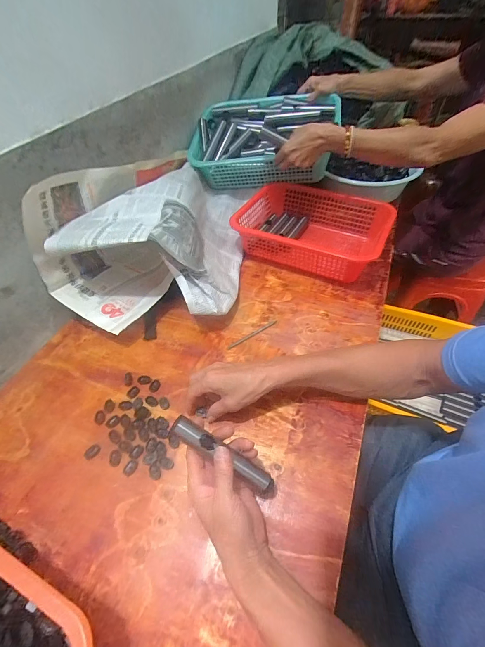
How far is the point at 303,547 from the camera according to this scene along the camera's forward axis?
1.086 feet

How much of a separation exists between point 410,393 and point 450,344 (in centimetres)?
10.1

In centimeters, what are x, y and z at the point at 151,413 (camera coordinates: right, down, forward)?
(-14.5, 14.5, 45.8)

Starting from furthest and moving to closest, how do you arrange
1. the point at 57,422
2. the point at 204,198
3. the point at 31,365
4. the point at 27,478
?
the point at 204,198, the point at 31,365, the point at 57,422, the point at 27,478

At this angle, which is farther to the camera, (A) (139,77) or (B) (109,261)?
(A) (139,77)

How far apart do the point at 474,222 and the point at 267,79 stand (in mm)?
663

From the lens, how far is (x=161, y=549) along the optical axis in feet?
1.117

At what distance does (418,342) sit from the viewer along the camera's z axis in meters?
0.390

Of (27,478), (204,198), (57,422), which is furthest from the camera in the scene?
(204,198)

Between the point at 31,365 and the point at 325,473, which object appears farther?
the point at 31,365

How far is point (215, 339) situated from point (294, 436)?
0.767ft

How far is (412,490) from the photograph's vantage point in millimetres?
348

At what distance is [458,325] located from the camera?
2.985ft

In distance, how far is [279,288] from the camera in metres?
0.638

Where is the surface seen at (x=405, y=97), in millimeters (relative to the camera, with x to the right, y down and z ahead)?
(421, -579, 747)

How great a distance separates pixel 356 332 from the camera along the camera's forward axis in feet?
1.782

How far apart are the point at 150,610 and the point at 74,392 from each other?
12.97 inches

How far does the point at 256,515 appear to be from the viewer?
336 millimetres

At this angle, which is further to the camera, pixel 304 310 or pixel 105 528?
pixel 304 310

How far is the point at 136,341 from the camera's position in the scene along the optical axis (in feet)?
1.836

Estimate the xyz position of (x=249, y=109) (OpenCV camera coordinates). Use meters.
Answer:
(0.021, -0.536, 0.742)

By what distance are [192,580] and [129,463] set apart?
16.3 centimetres

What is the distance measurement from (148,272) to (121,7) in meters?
0.660
